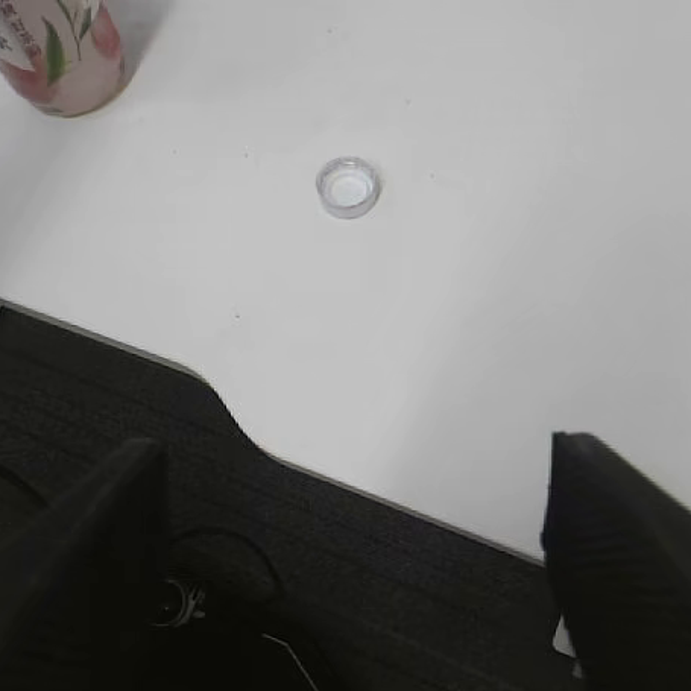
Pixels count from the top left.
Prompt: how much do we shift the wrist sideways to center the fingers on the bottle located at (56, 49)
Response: Left by 14.1 cm.

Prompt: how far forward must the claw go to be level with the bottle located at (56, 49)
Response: 29.5 cm.

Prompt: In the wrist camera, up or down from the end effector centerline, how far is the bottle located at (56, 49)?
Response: Up by 4.9 cm.

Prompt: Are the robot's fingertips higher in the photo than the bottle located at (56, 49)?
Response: No.

